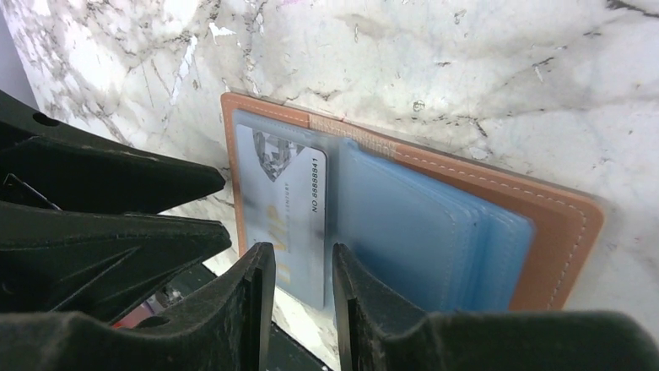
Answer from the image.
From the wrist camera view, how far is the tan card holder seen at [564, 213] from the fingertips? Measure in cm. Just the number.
9
